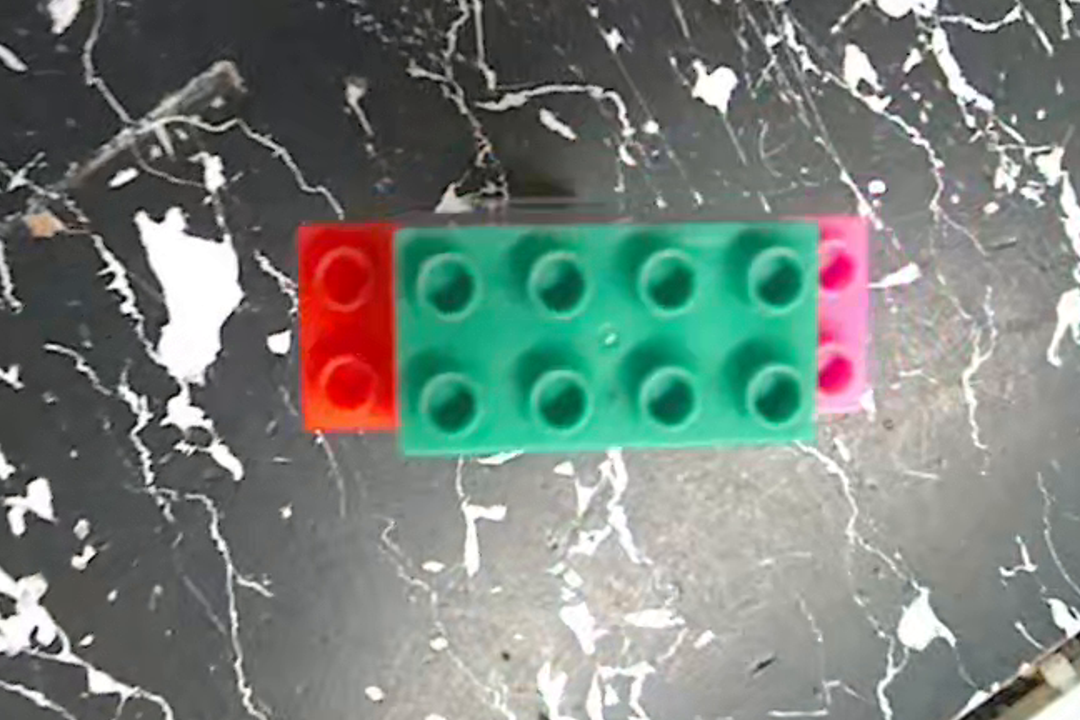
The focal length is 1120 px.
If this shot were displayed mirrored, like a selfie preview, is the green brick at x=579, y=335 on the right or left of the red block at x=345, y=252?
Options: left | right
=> left
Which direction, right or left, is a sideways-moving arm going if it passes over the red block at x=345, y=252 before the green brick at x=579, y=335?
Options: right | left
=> right
